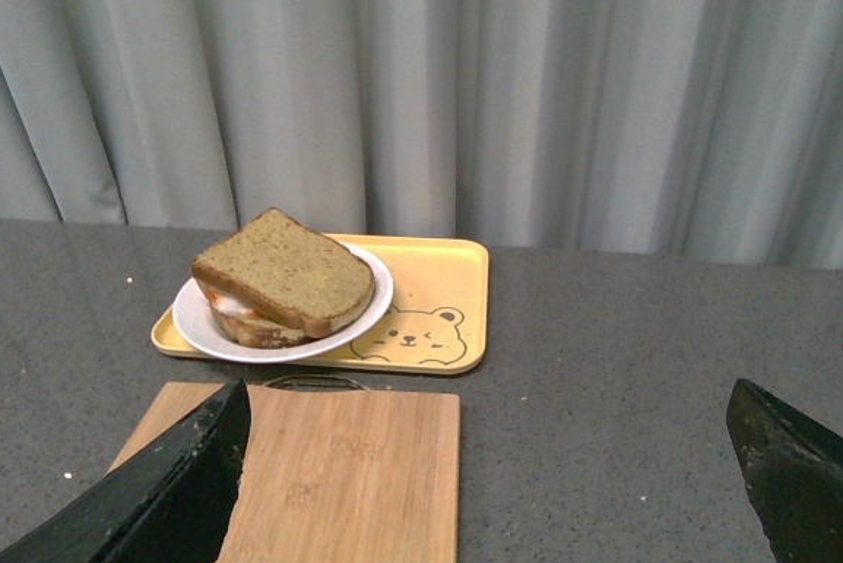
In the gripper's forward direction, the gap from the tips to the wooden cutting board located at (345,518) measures six inches.
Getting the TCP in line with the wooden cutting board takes two inches left and ten inches down.
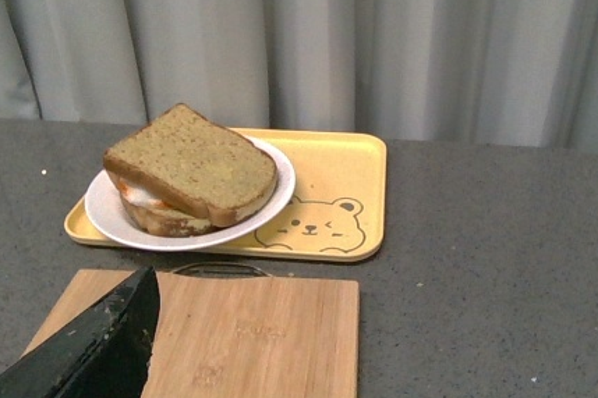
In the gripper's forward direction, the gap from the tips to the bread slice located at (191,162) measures fifteen inches.
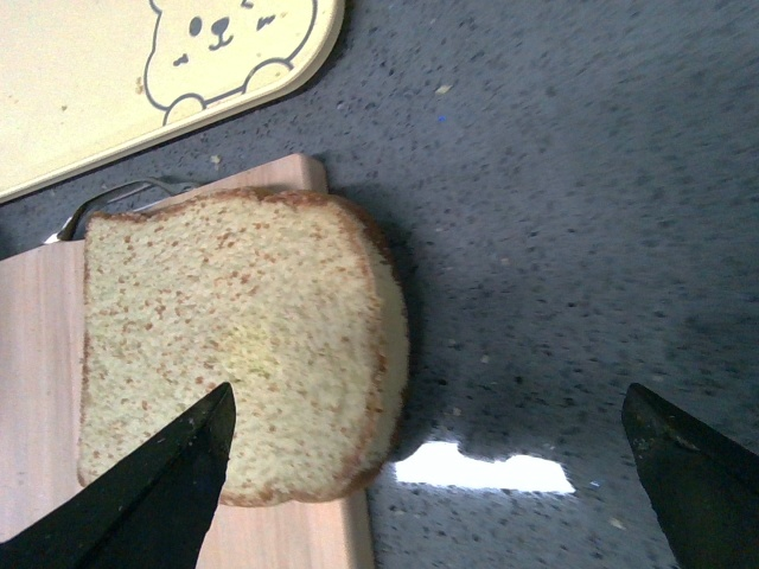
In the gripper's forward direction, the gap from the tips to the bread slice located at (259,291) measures two inches.
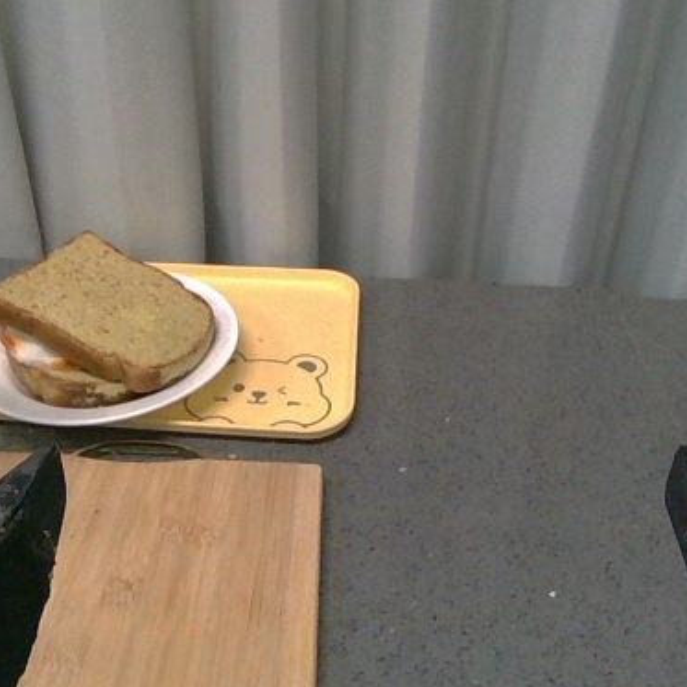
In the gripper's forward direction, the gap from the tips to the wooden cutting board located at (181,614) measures six inches.
